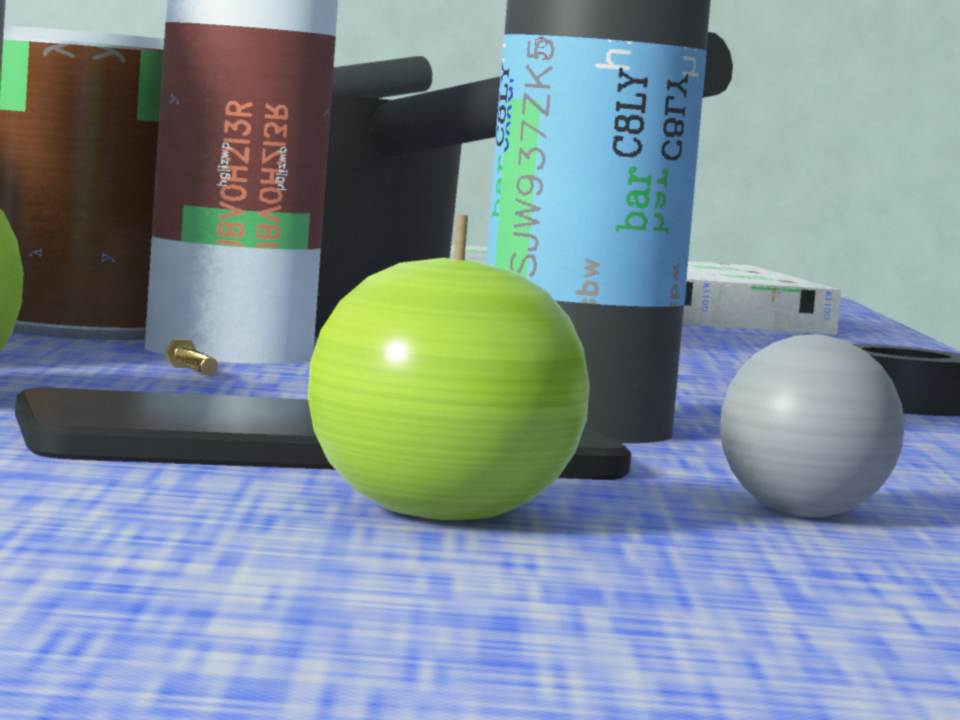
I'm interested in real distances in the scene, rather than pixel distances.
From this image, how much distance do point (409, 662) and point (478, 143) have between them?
3.793m

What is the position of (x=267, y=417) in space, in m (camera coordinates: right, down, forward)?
(-0.056, 0.015, 0.600)

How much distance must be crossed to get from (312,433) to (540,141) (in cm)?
12.9

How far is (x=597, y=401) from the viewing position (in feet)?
2.168

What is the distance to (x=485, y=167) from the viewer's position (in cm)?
415.1

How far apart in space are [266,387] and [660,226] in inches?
5.75

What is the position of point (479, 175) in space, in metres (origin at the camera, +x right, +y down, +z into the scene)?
(-0.001, -0.334, 4.152)

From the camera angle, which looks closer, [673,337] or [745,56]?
[673,337]

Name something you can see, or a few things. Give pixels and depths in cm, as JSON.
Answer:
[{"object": "can", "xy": [80, 177], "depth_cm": 81.9}]

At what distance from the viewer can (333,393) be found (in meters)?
0.497

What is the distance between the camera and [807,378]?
539 mm

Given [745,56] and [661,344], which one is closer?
[661,344]

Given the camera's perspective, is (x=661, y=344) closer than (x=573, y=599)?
No

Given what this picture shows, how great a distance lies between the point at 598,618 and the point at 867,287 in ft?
12.706

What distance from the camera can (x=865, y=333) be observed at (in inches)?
44.73

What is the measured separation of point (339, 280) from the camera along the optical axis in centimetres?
90.3

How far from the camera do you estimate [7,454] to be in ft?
1.832

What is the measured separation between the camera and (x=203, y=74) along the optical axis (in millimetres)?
785
